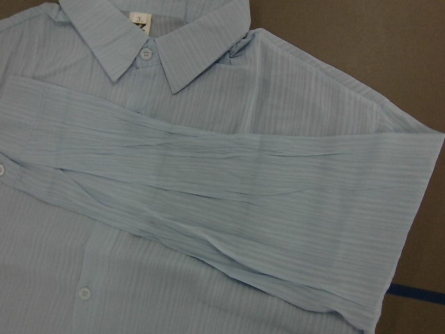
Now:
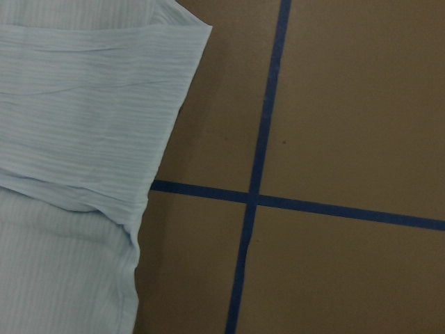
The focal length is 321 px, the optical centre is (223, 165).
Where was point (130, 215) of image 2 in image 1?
[371, 321]
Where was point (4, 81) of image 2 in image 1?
[243, 183]
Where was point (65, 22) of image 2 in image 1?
[296, 130]
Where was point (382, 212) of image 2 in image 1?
out of view
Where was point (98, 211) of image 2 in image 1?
[336, 313]
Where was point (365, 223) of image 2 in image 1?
out of view
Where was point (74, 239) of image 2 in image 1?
out of view
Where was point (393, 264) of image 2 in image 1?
out of view
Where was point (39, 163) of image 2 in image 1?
[274, 261]
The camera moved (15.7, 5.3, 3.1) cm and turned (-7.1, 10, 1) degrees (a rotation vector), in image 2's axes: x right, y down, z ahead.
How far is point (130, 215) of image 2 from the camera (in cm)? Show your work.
Same point in image 1: (371, 321)
Lens distortion: small
With the camera's turn undone = (371, 321) rotated by (7.1, -10, -1) degrees = (304, 265)
Parallax in x = 304 − 130 = 174 px
Pixels from centre = 304 − 223 = 81 px
Depth = (focal length × move right − pixels from centre × move ahead) / parallax = (321 × 15.7 − 81 × 3.1) / 174 = (5039.7 − 251.1) / 174 = 4788.6 / 174 = 27.5 cm
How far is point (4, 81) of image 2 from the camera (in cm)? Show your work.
Same point in image 1: (243, 183)
Lens distortion: small
With the camera's turn undone = (243, 183) rotated by (7.1, -10, -1) degrees = (187, 143)
Parallax in x = 187 − 4 = 183 px
Pixels from centre = 187 − 223 = -36 px
Depth = (focal length × move right − pixels from centre × move ahead) / parallax = (321 × 15.7 − (-36) × 3.1) / 183 = (5039.7 − (-111.6)) / 183 = 5151.3 / 183 = 28.1 cm
